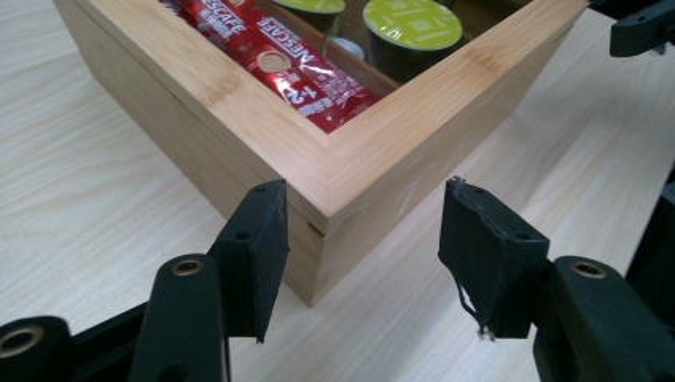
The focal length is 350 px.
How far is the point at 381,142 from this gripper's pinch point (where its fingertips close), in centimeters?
2.6

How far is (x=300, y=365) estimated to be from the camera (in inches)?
6.08

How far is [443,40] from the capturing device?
175 mm

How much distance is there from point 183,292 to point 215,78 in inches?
3.65

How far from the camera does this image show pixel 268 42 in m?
0.168

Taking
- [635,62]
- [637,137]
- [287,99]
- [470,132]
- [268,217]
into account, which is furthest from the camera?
[635,62]

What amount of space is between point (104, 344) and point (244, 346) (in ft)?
0.341

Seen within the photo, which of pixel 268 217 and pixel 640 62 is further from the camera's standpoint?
pixel 640 62

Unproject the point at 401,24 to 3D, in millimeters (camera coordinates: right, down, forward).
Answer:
(34, -85, 177)

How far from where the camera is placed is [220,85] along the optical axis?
129 millimetres

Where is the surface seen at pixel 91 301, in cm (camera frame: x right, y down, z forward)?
(-11.4, 5.2, 16.0)

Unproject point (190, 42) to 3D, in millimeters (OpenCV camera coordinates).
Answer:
(-60, -61, 141)

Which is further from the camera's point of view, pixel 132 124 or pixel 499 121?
pixel 499 121

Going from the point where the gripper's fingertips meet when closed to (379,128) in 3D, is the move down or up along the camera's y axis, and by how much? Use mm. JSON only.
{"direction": "up", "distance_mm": 29}

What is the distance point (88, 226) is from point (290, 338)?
0.401ft

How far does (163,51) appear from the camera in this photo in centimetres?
13.7

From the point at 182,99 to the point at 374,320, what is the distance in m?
0.133

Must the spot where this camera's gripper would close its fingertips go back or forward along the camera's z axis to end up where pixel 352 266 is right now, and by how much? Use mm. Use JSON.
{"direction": "forward", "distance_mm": 66}

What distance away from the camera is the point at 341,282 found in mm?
179

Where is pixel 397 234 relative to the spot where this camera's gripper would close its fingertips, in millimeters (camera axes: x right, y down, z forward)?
(25, 19, 88)

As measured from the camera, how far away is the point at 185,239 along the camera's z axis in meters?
0.183

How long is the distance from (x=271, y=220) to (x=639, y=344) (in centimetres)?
6.9

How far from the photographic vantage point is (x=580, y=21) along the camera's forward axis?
39.6 centimetres

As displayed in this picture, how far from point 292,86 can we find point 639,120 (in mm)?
317

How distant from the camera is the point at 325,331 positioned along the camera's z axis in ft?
0.539

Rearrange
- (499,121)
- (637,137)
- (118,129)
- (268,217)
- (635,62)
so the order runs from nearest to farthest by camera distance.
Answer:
(268,217) < (118,129) < (499,121) < (637,137) < (635,62)

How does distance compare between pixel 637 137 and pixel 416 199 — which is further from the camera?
pixel 637 137
